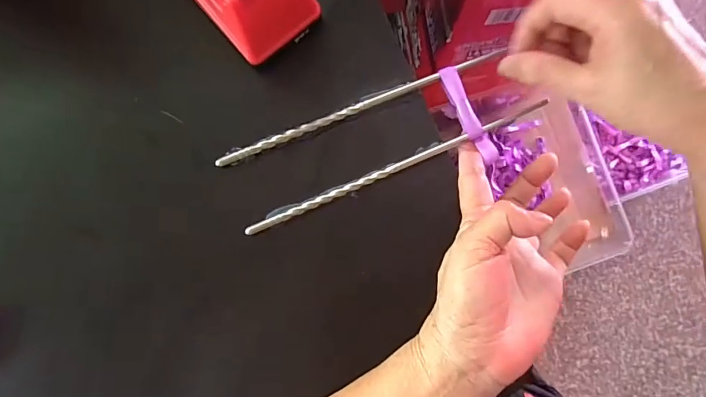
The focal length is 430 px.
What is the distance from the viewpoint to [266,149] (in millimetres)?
300

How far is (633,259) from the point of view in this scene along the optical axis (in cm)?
100.9

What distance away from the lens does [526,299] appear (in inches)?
9.62

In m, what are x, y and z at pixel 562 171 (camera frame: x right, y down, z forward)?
(0.389, -0.050, 0.765)

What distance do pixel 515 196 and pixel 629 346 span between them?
98.2 centimetres

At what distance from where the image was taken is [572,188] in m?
0.766

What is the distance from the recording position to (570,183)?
0.764 m

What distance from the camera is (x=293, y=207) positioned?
0.292 meters

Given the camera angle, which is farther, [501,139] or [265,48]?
[501,139]

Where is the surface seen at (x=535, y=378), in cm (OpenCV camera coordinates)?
(19.0, 18.8, 42.6)

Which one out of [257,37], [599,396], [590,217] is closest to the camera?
[257,37]

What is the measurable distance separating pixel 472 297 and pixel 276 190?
0.484ft

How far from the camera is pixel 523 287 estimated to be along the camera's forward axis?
0.248 metres

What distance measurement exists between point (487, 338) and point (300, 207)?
0.472ft

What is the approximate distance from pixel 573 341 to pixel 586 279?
15.6cm

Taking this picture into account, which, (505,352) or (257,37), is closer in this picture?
(505,352)

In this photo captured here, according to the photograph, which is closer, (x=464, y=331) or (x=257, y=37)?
(x=464, y=331)

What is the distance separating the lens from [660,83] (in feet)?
0.681

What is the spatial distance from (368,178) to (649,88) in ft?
0.558

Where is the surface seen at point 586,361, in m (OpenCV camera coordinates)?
(0.575, 0.401, 0.995)

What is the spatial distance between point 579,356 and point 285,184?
39.61 inches

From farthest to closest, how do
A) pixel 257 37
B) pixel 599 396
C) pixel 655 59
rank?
pixel 599 396, pixel 257 37, pixel 655 59

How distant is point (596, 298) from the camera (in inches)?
39.98
